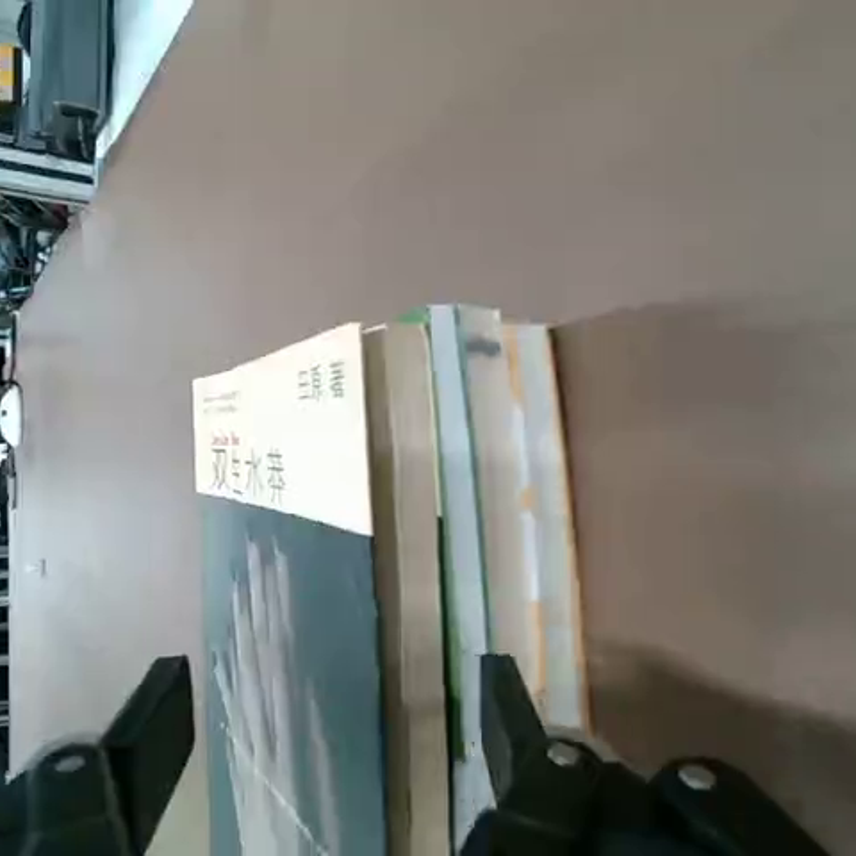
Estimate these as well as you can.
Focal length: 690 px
The fingertips would draw level with the book located at <396, 348> after a forward move of 0.019 meters.
With the gripper as reference, the book located at <396, 348> sits to the right.
